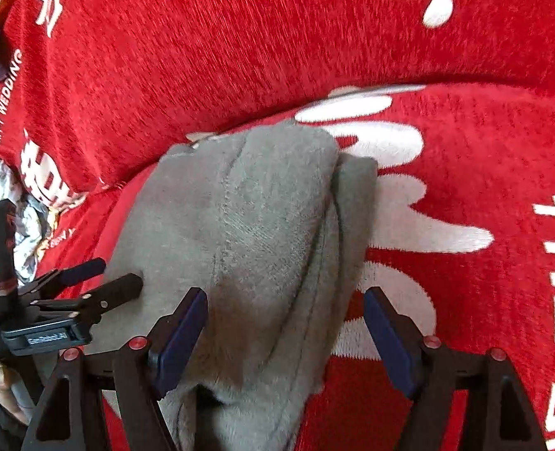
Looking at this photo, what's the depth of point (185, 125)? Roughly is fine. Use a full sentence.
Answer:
Point (185, 125) sits 11 inches from the camera.
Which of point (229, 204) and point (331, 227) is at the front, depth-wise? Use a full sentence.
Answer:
In the depth comparison of point (229, 204) and point (331, 227), the closer one is point (331, 227).
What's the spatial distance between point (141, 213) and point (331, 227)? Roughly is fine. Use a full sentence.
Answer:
Between point (141, 213) and point (331, 227), the distance is 7 inches.
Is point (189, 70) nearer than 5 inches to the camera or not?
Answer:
no
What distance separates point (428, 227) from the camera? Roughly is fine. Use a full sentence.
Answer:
The camera is separated from point (428, 227) by 5 inches.
